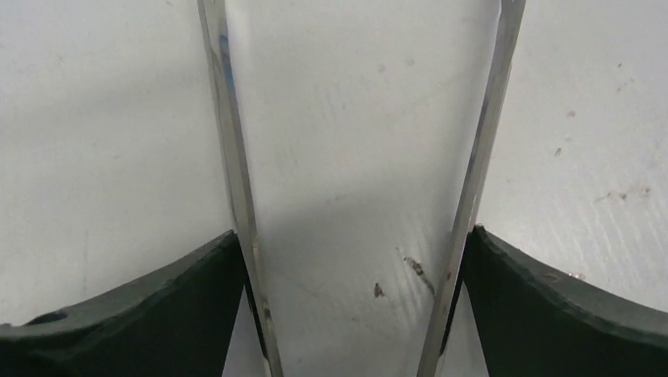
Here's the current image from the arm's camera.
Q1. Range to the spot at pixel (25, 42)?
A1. Depth: 0.183 m.

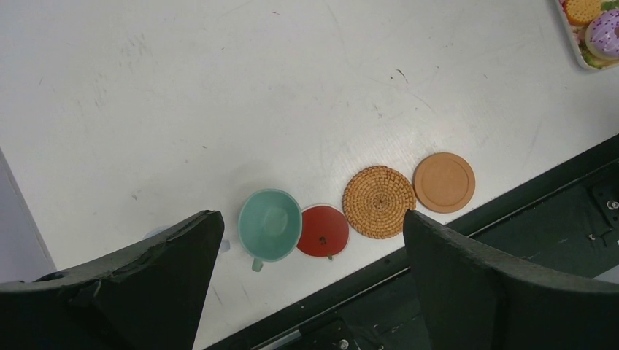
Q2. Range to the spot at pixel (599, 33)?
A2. Depth: 0.439 m.

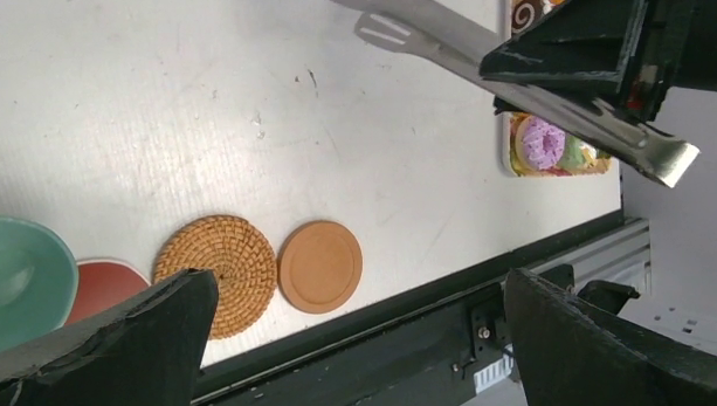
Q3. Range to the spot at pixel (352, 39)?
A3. Depth: 0.499 m.

